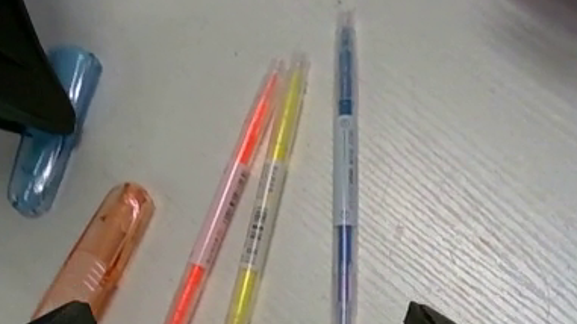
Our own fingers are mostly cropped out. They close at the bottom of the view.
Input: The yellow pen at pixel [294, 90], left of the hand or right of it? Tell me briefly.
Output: right
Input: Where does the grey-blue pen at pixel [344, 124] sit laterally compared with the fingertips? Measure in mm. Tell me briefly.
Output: Looks like 36 mm to the right.
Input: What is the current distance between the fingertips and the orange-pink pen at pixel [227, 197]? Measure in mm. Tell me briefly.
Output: 116 mm away.
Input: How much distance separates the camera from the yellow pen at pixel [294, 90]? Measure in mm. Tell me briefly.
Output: Close to 264 mm.
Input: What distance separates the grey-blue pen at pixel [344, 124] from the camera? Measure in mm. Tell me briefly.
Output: About 251 mm from the camera.
